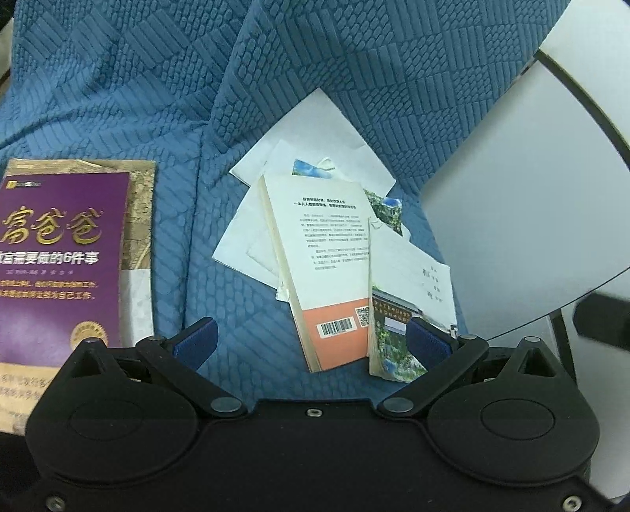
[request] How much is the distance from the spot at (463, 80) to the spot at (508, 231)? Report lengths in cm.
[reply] roughly 25.6 cm
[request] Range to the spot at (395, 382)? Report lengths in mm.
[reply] roughly 283 mm
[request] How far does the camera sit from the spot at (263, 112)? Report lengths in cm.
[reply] roughly 33.6 cm
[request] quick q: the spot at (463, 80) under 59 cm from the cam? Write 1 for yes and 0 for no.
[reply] 1
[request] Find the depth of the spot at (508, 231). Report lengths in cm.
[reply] roughly 41.0 cm
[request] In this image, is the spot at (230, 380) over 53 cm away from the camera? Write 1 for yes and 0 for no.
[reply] 0
